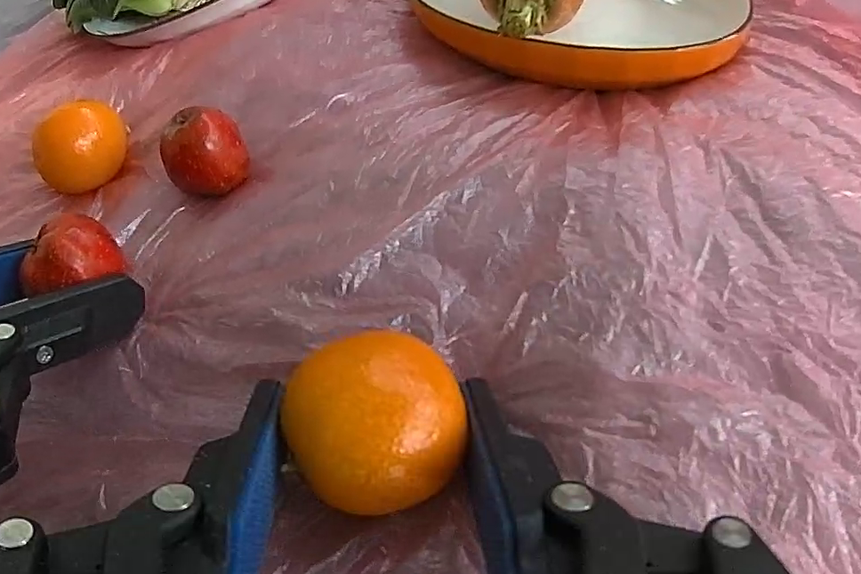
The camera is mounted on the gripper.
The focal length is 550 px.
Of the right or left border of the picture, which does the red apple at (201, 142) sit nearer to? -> left
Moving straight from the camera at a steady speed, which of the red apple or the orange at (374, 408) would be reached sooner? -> the orange
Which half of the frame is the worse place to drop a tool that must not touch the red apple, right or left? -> left
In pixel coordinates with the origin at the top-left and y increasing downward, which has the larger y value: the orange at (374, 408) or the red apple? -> the orange
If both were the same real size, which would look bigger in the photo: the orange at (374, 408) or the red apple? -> the orange
